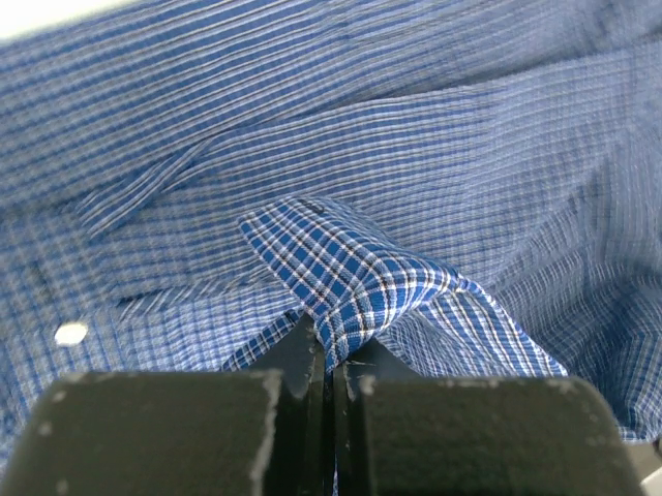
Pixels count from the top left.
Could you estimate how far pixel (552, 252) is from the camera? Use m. 0.298
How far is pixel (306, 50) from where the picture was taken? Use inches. 7.6
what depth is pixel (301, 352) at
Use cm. 8.7
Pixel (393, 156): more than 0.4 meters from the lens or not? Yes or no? No
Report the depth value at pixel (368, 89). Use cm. 20.7
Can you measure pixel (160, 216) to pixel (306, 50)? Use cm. 10.6
